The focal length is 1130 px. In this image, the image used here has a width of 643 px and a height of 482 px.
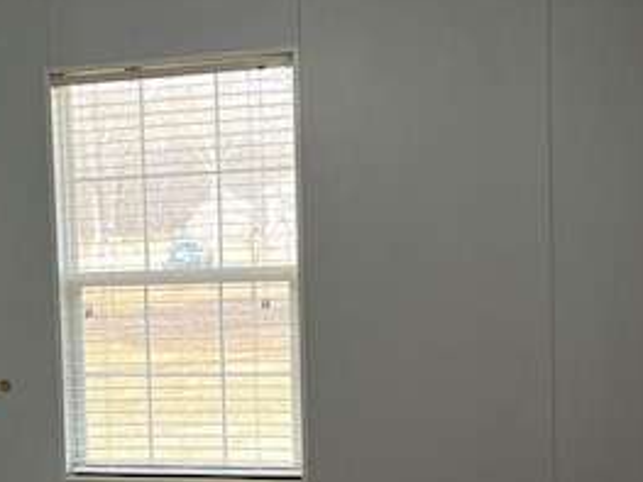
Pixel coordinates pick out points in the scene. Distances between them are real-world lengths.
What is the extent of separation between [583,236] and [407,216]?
58 cm

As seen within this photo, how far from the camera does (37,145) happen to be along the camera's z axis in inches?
166

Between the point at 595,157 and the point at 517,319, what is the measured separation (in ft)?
1.94

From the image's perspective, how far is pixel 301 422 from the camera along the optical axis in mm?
4090

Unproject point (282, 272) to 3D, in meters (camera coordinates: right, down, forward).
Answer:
(-0.14, 0.12, 4.12)

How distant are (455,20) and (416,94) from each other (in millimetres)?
274

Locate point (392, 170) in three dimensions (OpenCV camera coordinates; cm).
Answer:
(24, -24, 405)

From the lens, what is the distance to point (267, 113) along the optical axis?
4.14m

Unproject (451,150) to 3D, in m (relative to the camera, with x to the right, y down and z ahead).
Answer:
(0.43, -0.31, 4.03)

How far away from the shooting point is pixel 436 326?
4.03 m

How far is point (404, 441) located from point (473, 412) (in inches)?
10.1

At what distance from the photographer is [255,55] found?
162 inches

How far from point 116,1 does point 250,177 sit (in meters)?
0.83

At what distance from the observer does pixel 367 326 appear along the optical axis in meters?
4.05

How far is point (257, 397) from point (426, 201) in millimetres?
924

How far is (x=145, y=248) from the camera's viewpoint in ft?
13.7

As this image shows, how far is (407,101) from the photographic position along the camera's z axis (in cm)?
406

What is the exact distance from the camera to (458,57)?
4.05m
